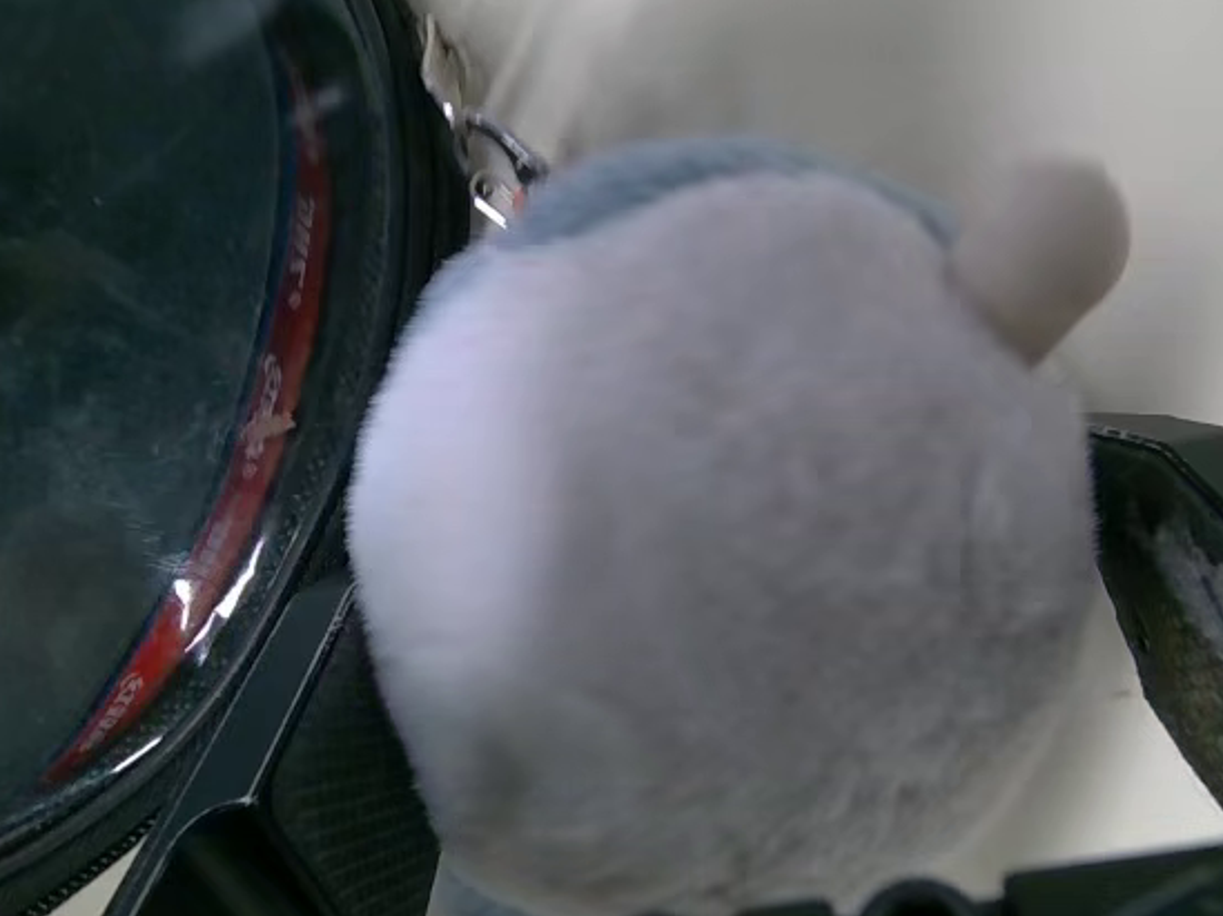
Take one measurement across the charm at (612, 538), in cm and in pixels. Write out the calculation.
Actual size ≈ 6.4 cm
Edges: (347, 521), (1094, 569)
Apparent size = √((1094 - 347)² + (569 - 521)²) = 749 px
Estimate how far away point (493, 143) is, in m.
0.124
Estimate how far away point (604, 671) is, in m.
0.066
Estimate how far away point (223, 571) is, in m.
0.103
